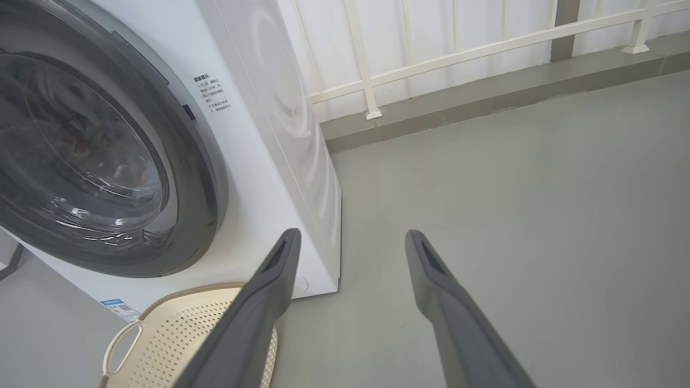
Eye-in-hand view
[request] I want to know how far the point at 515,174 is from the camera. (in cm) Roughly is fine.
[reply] That's 72 centimeters.
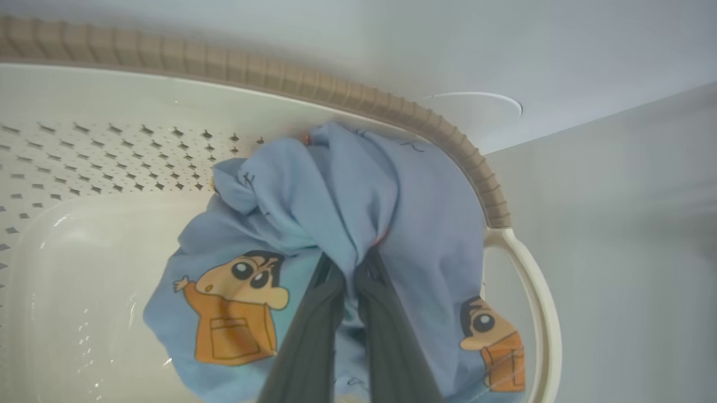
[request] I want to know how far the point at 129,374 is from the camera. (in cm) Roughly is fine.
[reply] That's 18 centimeters.
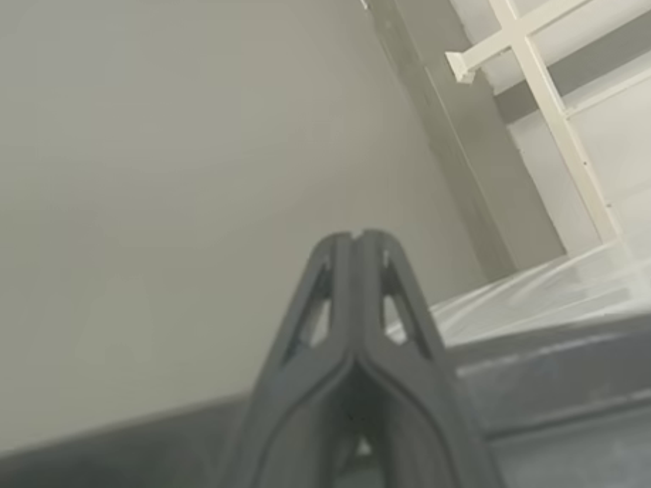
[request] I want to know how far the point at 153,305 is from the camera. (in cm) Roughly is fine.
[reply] That's 74 centimeters.
